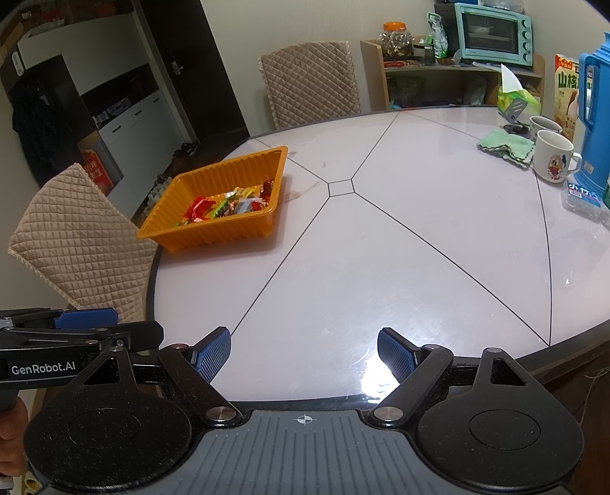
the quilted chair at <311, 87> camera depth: 1.17 m
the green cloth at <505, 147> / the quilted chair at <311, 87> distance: 1.01 m
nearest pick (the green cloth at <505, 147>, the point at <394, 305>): The point at <394, 305>
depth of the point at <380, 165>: 0.53 m
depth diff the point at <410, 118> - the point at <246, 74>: -0.63 m
